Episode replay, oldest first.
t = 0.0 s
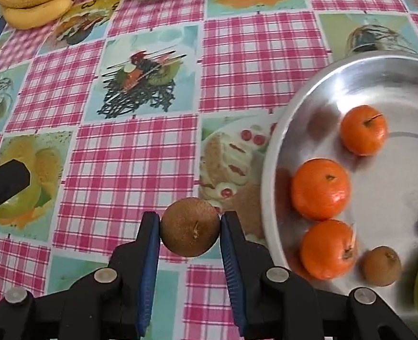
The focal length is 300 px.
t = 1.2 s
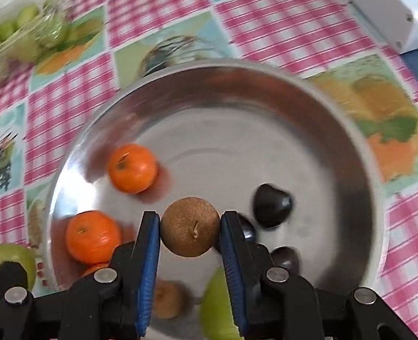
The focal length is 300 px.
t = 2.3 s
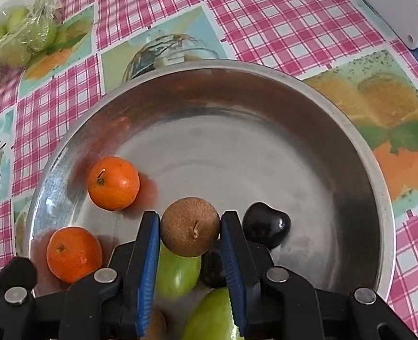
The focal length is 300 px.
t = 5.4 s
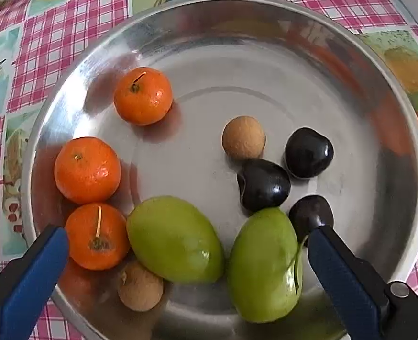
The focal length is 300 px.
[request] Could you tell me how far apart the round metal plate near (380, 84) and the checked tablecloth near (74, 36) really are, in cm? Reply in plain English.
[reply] I get 25.1 centimeters.
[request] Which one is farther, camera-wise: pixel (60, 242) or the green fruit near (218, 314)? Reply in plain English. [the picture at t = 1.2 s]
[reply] Pixel (60, 242), I'd say.
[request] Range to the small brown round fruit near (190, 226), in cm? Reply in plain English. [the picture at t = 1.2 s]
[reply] I'd estimate 11.8 centimeters.
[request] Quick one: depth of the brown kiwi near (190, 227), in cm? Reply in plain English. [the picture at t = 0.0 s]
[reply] It's about 11.8 centimeters away.
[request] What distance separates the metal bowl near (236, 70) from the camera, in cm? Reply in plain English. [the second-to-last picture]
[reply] Depth: 18.2 centimeters.
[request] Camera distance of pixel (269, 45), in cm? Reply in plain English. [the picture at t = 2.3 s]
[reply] Its depth is about 21.9 centimeters.
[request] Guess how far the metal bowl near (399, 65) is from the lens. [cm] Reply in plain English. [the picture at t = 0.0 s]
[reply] Close to 19.9 centimeters.
